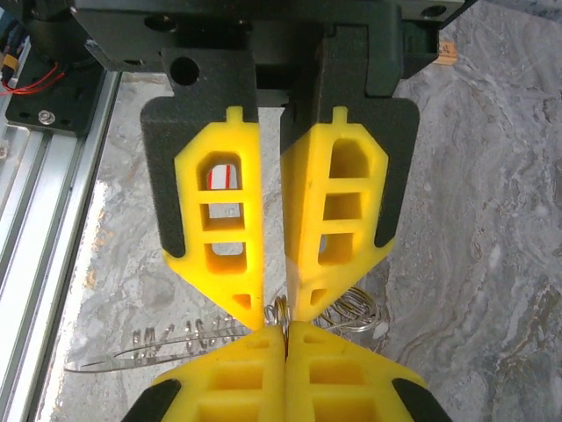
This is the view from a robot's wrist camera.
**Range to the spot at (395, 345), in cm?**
34.5 centimeters

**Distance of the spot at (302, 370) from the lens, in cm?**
6.7 centimeters

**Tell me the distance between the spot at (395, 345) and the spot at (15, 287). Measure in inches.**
13.8 inches

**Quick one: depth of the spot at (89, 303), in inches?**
11.5 inches

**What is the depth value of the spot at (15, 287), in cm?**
28.3 centimeters

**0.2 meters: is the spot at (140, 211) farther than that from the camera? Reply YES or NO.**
YES

